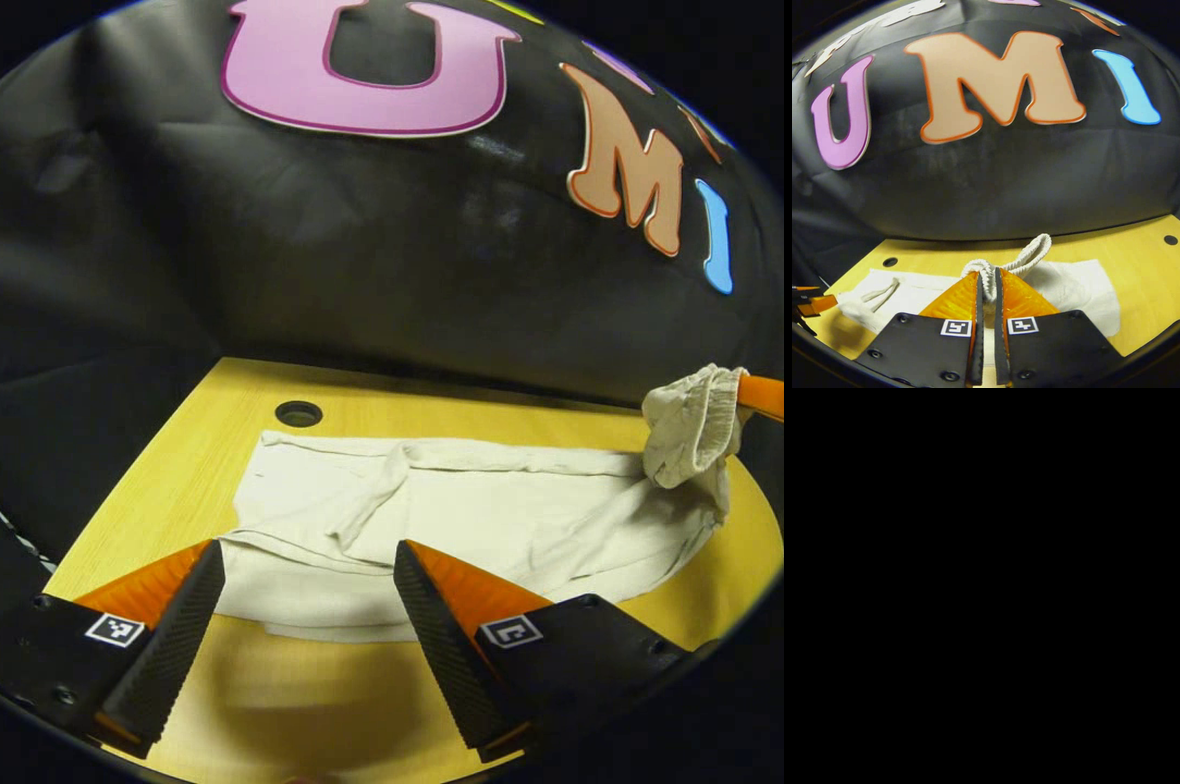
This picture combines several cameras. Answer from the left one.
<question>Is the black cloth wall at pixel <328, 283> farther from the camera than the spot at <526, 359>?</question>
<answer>No.</answer>
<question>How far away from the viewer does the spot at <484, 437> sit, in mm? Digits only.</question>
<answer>360</answer>
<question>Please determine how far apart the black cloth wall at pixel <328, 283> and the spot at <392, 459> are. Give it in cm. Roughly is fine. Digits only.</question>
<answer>20</answer>
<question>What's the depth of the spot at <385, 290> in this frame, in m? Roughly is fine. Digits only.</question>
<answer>0.34</answer>
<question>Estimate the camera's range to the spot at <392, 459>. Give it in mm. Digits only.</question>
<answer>283</answer>
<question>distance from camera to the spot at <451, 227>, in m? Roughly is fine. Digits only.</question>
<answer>0.30</answer>
